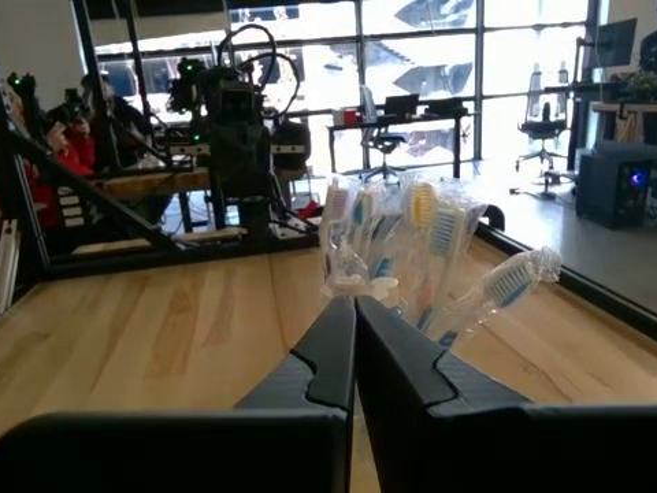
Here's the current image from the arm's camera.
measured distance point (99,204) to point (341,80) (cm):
385
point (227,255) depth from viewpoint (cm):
73
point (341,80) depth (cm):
418
